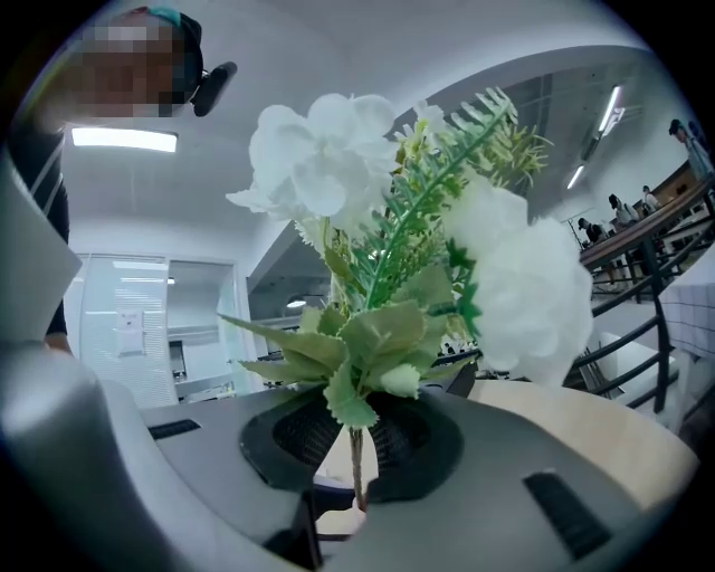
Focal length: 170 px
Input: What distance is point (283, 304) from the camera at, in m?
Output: Approx. 4.402 metres
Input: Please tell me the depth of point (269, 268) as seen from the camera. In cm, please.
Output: Approx. 206.8 centimetres
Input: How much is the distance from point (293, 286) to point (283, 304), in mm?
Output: Approx. 568 millimetres
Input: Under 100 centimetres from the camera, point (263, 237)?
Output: No
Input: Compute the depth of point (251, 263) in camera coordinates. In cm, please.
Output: Approx. 201.2 centimetres
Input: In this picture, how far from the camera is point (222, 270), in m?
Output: Approx. 1.951 metres
